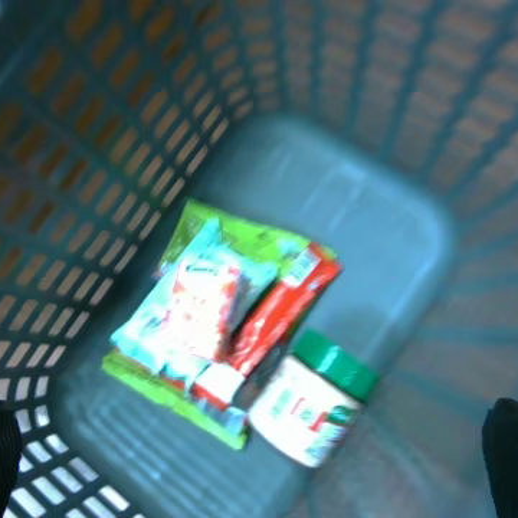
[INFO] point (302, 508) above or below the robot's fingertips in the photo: below
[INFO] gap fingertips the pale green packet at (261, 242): 11 inches
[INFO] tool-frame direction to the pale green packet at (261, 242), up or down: down
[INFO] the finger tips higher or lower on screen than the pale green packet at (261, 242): lower
